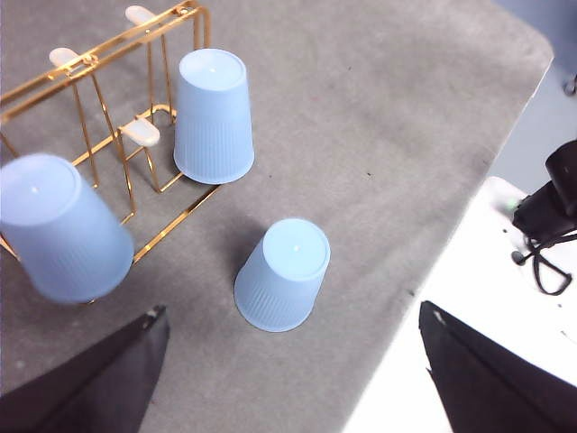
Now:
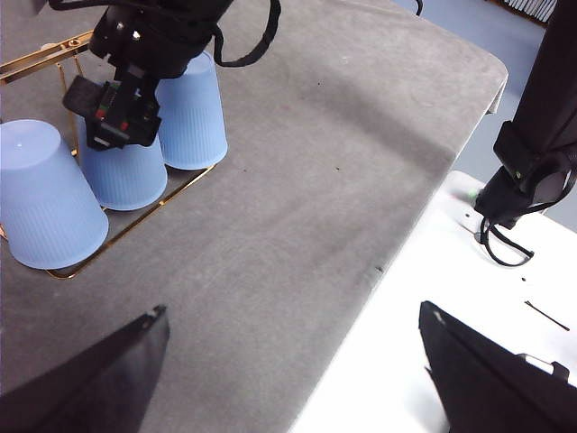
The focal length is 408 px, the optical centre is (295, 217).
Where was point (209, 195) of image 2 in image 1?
[233, 206]
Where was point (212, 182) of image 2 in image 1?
[235, 190]
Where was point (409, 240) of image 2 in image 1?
[443, 259]
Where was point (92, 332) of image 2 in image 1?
hidden
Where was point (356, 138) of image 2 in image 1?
[389, 136]
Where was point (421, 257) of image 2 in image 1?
[455, 279]
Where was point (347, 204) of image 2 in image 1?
[378, 216]
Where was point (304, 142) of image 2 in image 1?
[333, 142]
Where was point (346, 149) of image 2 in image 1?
[378, 150]
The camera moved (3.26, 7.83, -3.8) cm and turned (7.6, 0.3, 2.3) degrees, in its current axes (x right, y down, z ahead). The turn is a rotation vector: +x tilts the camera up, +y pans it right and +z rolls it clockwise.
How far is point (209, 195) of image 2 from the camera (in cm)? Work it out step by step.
Same point in image 1: (233, 206)
Lens distortion: small
Without the rotation = (233, 206) rotated by (-7.6, -0.3, -2.3) degrees = (231, 263)
Shift in y = 263 − 195 = 68 px
Pixels from centre = 263 − 217 = 46 px
Depth = (focal length × move down − pixels from centre × move ahead) ÷ shift = (408 × 7.83 − 46 × (-3.8)) ÷ 68 = (3194.64 − (-174.8)) ÷ 68 = 3369.44 ÷ 68 = 49.6 cm
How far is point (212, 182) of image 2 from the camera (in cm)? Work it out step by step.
Same point in image 1: (235, 190)
Lens distortion: small
Without the rotation = (235, 190) rotated by (-7.6, -0.3, -2.3) degrees = (233, 247)
Shift in y = 247 − 182 = 65 px
Pixels from centre = 247 − 217 = 30 px
Depth = (focal length × move down − pixels from centre × move ahead) ÷ shift = (408 × 7.83 − 30 × (-3.8)) ÷ 65 = (3194.64 − (-114)) ÷ 65 = 3308.64 ÷ 65 = 50.9 cm
